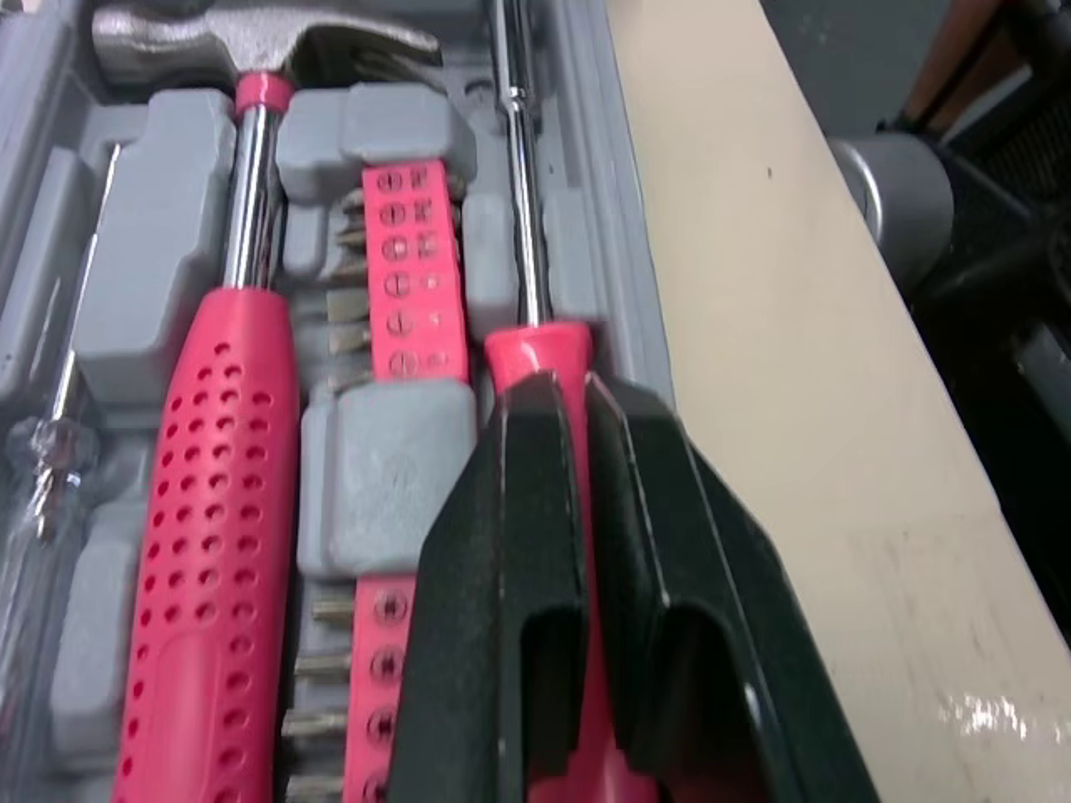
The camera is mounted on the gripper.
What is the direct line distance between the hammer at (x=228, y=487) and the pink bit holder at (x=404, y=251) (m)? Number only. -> 0.047
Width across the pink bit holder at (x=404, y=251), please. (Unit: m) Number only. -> 0.016
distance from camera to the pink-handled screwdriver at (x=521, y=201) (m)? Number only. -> 0.121
